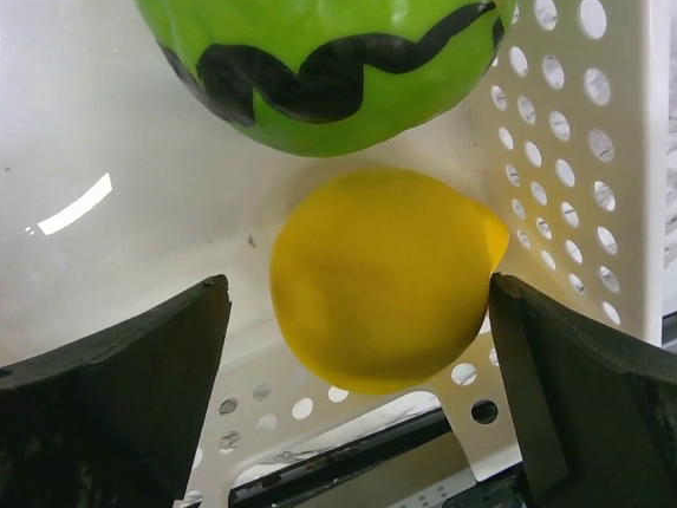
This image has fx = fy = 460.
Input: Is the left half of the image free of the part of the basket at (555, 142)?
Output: yes
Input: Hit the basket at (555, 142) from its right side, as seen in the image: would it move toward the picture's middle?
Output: yes
